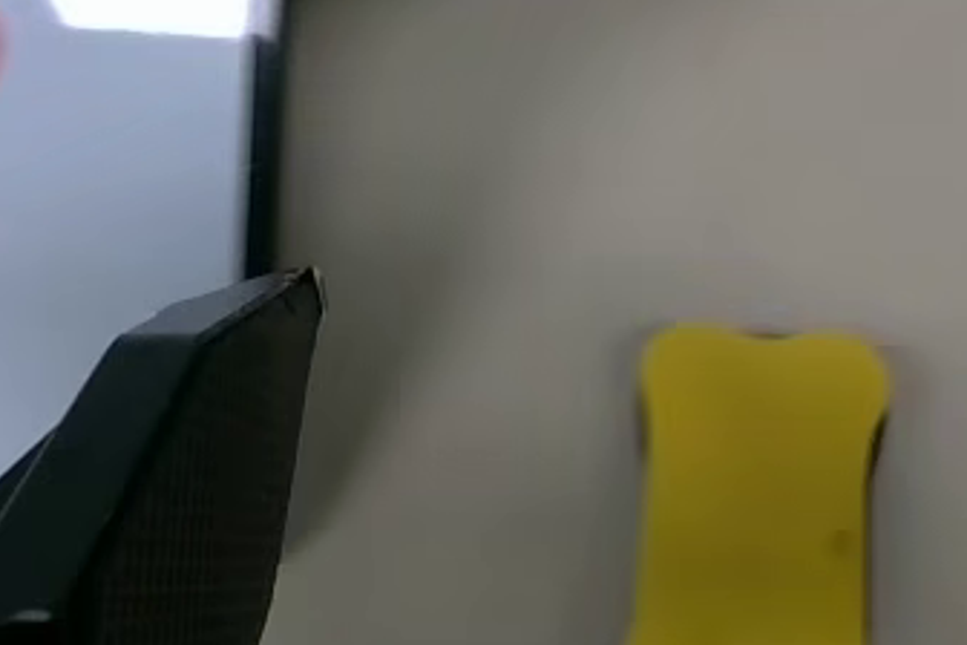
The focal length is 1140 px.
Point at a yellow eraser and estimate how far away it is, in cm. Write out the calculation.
Pixel: (761, 565)
Endpoints: (634, 571), (864, 585)
Size in the image = sqrt((864 - 634)^2 + (585 - 571)^2) = 230 px
Physical size: about 3.5 cm
Depth = focal length * physical size / size in the image = 1140 * 3.5 / 230 = 17.3 cm
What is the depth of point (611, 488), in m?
0.19
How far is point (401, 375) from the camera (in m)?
0.20
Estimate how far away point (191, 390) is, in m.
0.07
